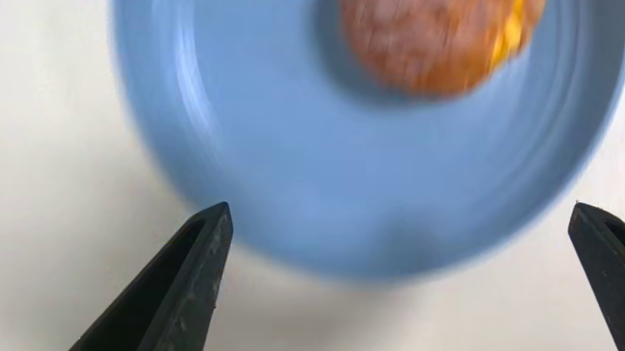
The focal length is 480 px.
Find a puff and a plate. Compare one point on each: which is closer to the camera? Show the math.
Puff: pixel (433, 24), depth ~ 15.8 cm
Plate: pixel (277, 181), depth ~ 22.1 cm
Compare the depths: 15.8 < 22.1
Closer: puff
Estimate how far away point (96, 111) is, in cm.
23.2
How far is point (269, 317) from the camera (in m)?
0.25
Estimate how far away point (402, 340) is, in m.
0.25
